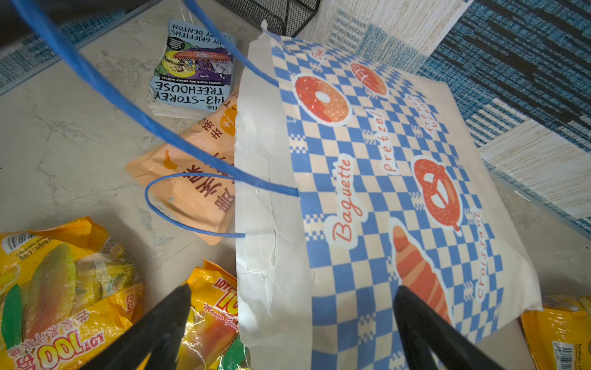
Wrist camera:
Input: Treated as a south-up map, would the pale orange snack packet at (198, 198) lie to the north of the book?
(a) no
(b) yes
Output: b
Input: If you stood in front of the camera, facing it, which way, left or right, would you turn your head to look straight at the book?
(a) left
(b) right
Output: b
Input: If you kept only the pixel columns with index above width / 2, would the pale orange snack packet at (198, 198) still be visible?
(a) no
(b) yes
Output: a
